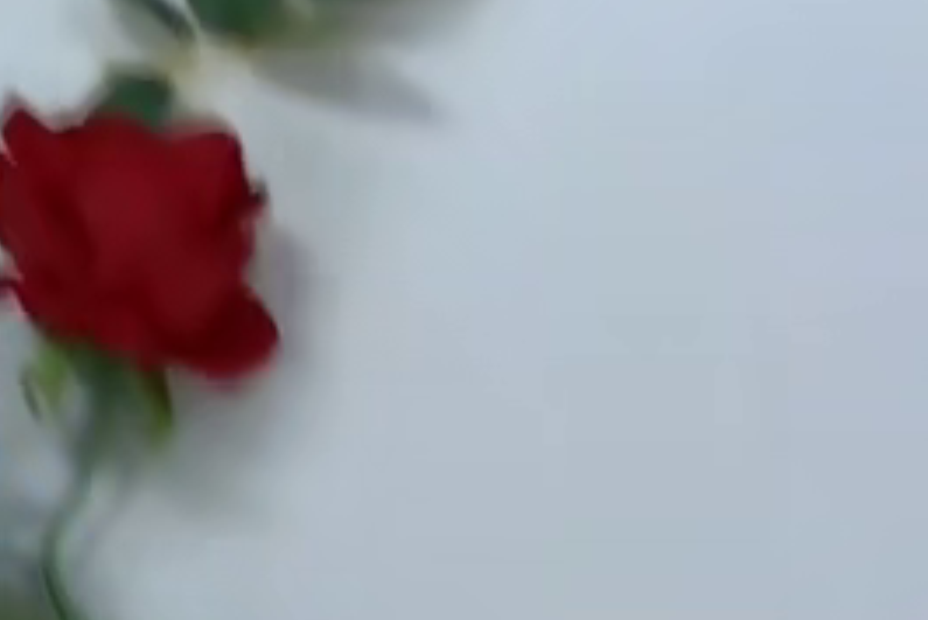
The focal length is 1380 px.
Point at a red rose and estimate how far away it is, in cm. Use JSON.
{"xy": [152, 250], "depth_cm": 35.6}
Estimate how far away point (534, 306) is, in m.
0.383
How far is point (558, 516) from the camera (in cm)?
35.7
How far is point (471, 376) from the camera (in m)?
0.378
